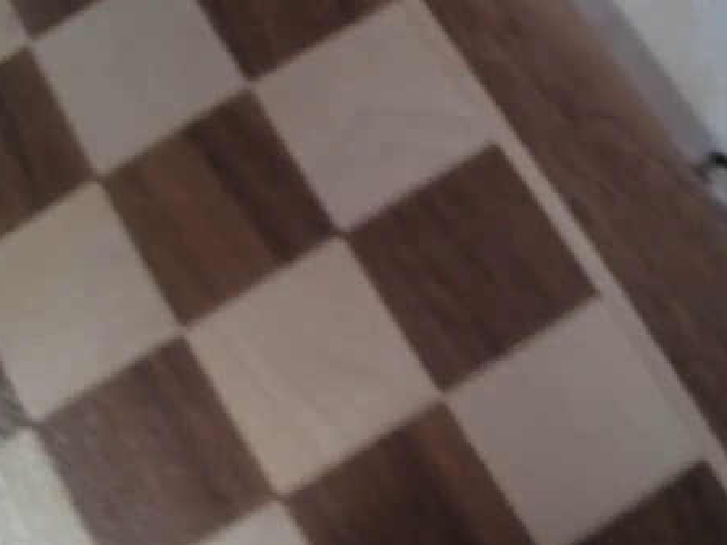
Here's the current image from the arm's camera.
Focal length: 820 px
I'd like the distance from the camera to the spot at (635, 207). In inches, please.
approximately 5in

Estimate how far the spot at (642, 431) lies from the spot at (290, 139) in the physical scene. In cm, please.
approximately 7cm

